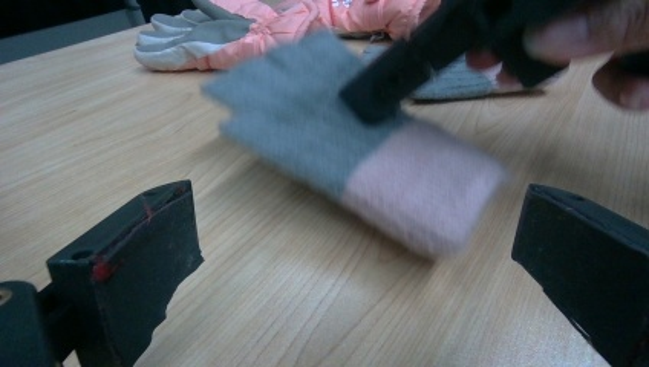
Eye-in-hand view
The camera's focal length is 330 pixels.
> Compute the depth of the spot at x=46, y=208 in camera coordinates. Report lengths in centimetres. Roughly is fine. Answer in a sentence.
Along the camera's viewing axis, the spot at x=46, y=208 is 18 cm out.
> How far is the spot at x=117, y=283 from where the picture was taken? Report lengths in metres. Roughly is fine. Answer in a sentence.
From the viewpoint of this photo, the spot at x=117, y=283 is 0.06 m away.
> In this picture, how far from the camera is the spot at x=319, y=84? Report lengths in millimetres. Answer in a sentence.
The spot at x=319, y=84 lies at roughly 186 mm from the camera.
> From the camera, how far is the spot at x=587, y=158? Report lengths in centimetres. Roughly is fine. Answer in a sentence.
The z-distance from the camera to the spot at x=587, y=158 is 20 cm.
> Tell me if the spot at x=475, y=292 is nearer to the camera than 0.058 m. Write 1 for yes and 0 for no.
0
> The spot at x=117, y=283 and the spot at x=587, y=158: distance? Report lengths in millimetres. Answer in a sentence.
The spot at x=117, y=283 and the spot at x=587, y=158 are 243 mm apart.
